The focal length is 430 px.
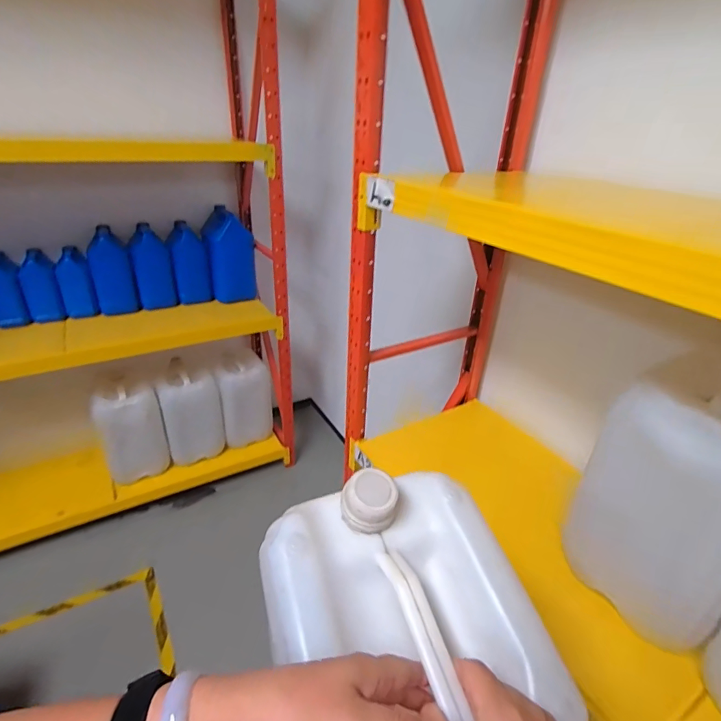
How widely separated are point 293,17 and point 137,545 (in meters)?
2.141

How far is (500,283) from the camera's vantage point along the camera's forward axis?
3.668 ft

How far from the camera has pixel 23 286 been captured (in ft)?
5.036

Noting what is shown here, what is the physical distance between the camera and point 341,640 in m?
0.341

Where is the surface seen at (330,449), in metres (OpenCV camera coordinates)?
(-0.149, 0.437, 2.107)

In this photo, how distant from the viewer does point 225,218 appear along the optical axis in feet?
5.631

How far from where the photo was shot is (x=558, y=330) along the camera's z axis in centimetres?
103.6

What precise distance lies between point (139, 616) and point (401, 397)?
3.792ft

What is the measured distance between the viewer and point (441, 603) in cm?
37.7

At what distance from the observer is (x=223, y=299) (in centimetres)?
184.0

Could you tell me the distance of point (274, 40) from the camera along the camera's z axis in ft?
4.257

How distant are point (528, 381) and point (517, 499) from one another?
0.355 m

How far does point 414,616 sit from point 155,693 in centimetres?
18.4

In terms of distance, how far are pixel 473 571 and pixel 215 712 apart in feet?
0.756

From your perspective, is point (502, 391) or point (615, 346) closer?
point (615, 346)

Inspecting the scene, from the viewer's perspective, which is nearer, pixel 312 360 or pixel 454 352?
pixel 454 352

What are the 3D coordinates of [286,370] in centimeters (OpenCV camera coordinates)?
(-32.4, 4.4, 190.0)

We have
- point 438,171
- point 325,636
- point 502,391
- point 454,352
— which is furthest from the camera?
point 454,352

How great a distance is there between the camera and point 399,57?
74.6 centimetres

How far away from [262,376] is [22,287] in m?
0.928

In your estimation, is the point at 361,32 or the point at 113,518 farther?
the point at 113,518

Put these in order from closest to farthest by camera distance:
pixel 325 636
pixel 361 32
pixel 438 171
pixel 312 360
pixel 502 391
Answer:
1. pixel 325 636
2. pixel 361 32
3. pixel 438 171
4. pixel 502 391
5. pixel 312 360

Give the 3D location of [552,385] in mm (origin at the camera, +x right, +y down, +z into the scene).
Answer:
(481, 63, 1085)
